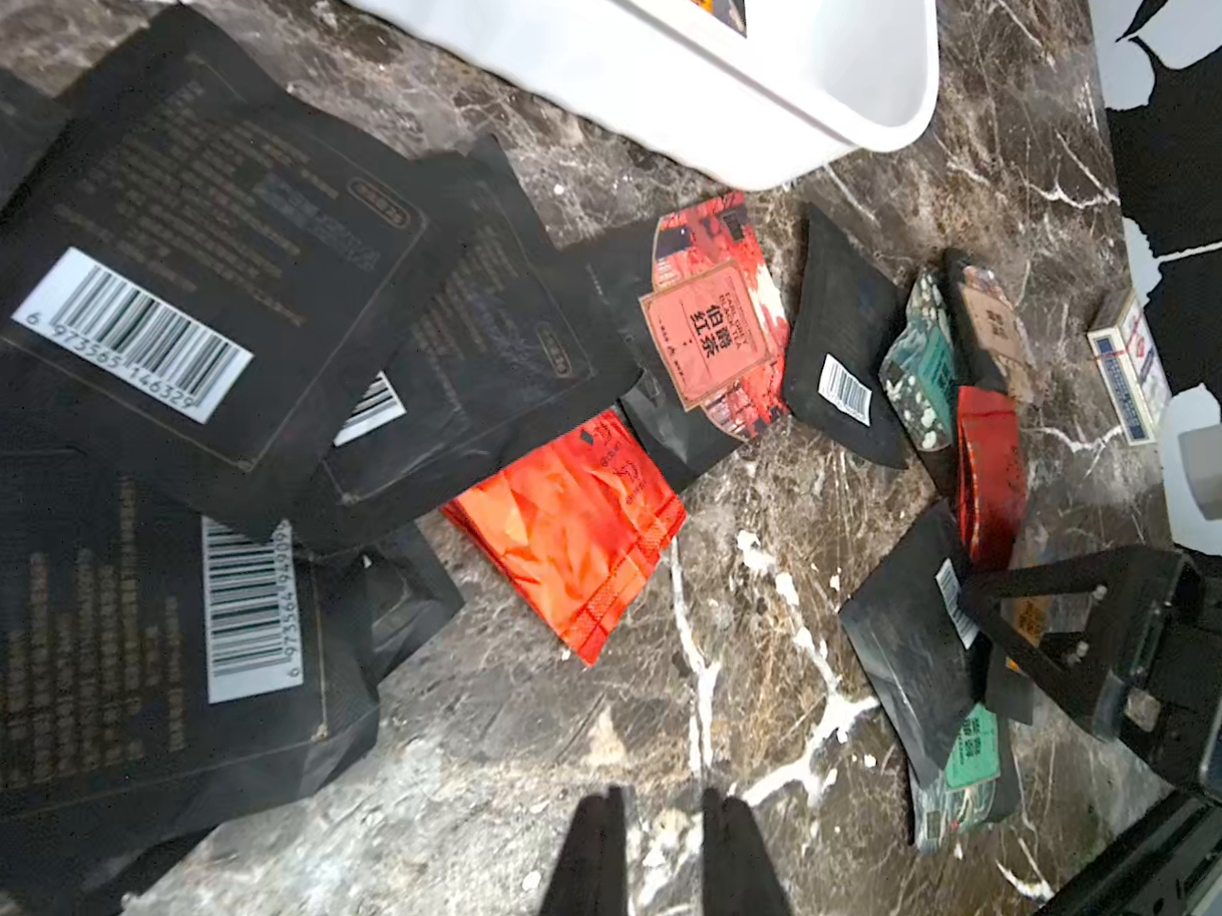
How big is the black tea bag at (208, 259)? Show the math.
Actual size: about 8.5 cm
Endpoints: (86, 450), (308, 106)
Size in pixels = sqrt((308 - 86)^2 + (450 - 106)^2) = 409 px
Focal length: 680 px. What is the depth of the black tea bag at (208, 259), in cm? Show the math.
Distance from the camera = focal length * actual size / size in pixels = 680 * 8.5 / 409 = 14.1 cm
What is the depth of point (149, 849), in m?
0.12
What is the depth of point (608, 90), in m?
0.19
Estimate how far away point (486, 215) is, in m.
0.18
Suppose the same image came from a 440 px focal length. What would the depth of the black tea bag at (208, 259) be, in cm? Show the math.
Distance from the camera = focal length * actual size / size in pixels = 440 * 8.5 / 409 = 9.1 cm
